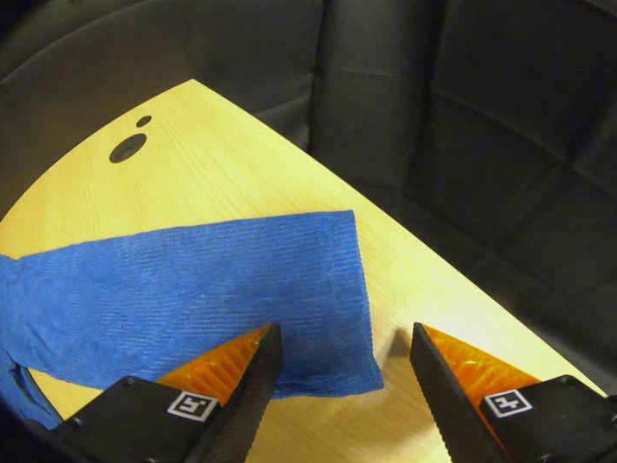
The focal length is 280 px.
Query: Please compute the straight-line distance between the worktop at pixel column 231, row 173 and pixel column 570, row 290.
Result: 28.7 in
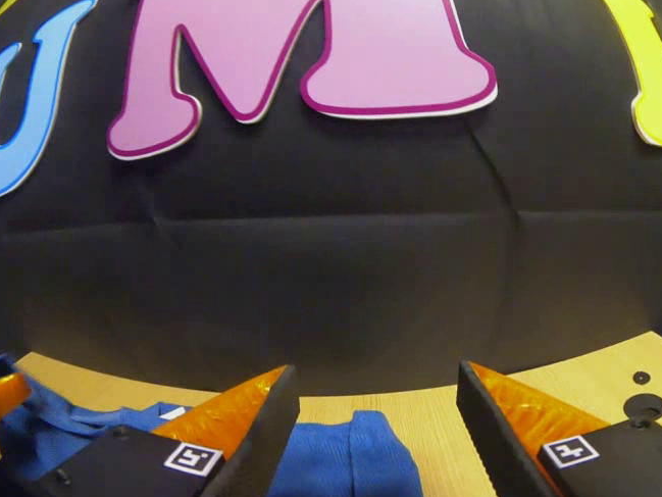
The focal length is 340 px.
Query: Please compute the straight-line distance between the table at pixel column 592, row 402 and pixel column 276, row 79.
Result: 18.2 in
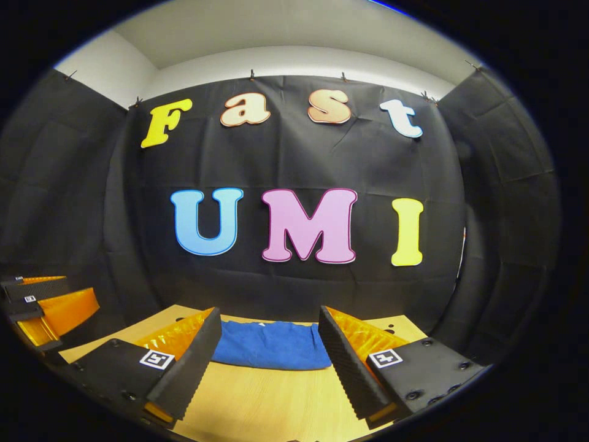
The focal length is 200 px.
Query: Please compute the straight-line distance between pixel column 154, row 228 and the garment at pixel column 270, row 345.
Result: 29.9 in
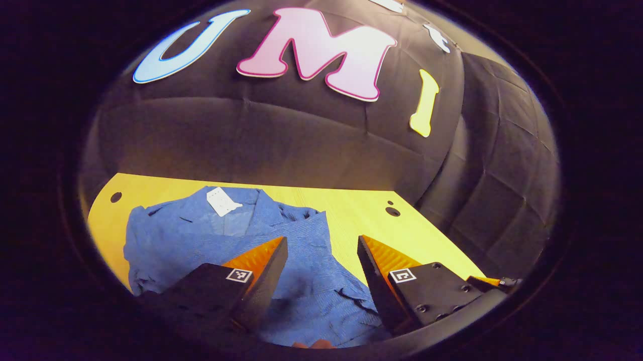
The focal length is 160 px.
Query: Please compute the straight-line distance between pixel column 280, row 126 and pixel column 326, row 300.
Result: 16.2 in
